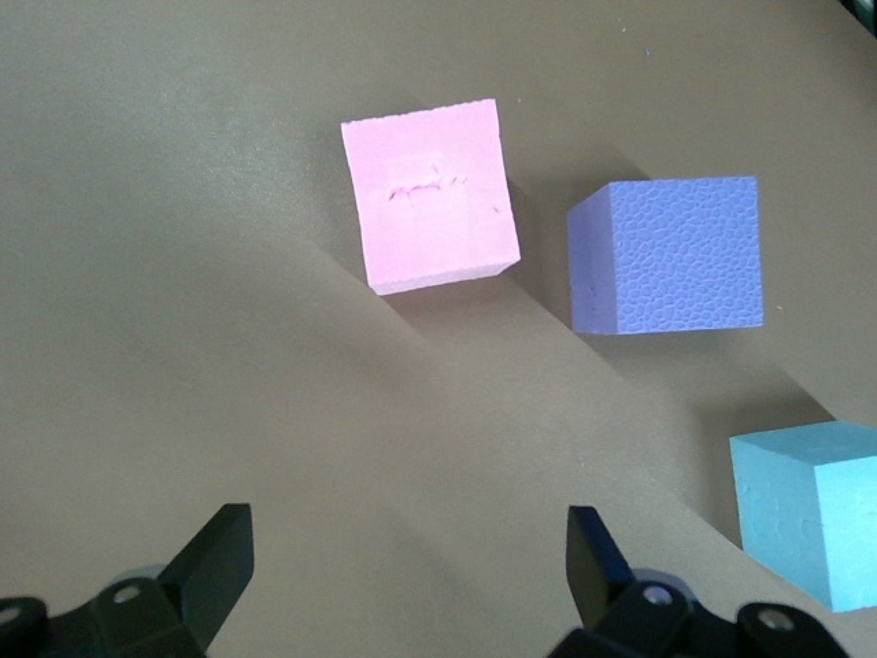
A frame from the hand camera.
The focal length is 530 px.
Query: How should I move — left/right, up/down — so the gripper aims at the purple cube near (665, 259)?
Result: Right 3.8 inches / up 3.4 inches.
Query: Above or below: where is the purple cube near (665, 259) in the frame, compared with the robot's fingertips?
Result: Above.
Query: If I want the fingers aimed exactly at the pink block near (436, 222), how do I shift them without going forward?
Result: Right 0.3 inches / up 4.0 inches.
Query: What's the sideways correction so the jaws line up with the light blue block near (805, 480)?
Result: Right 6.4 inches.
